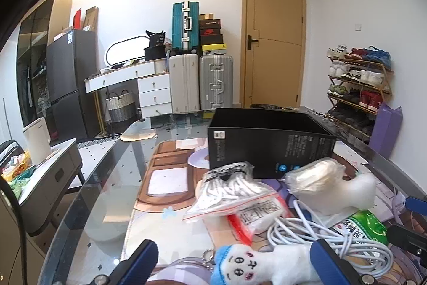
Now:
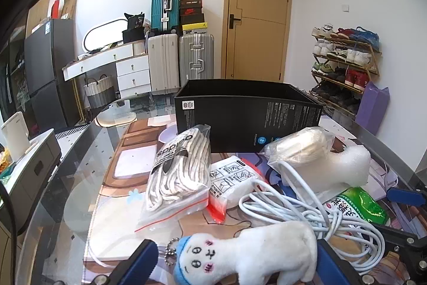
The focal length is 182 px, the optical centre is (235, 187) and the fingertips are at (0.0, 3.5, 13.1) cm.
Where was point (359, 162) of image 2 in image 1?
[366, 189]
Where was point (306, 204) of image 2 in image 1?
[320, 225]
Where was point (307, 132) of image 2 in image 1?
[321, 165]
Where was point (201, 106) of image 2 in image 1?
[231, 136]
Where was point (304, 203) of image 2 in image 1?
[319, 225]
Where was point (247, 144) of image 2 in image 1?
[269, 171]
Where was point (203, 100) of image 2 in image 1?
[233, 131]
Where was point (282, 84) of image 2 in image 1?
[301, 114]
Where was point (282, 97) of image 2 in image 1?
[301, 129]
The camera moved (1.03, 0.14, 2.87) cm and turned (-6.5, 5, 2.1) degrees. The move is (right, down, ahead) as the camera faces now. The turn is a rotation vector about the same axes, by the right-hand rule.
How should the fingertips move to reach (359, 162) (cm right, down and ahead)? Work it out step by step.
Match in image 1: (366, 189)
Lens distortion: too large to triangulate
Depth by eye ≈ 14.0 cm
Right of the camera ≈ 11.6 cm
Down from the camera ≈ -2.3 cm
Offset = (right, down, depth) - fingertips = (11.6, -2.3, 14.0) - (0.0, 3.5, 13.1) = (11.6, -5.8, 0.9) cm
Would the fingertips close on that exact spot? no
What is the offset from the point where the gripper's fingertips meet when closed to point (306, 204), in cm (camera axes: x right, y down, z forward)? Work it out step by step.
Match in image 1: (320, 225)
Lens distortion: too large to triangulate
Depth by eye ≈ 15.5 cm
Right of the camera ≈ 6.4 cm
Down from the camera ≈ 1.5 cm
Offset = (right, down, depth) - fingertips = (6.4, 1.5, 15.5) - (0.0, 3.5, 13.1) = (6.4, -2.0, 2.4) cm
Would the fingertips close on that exact spot? no
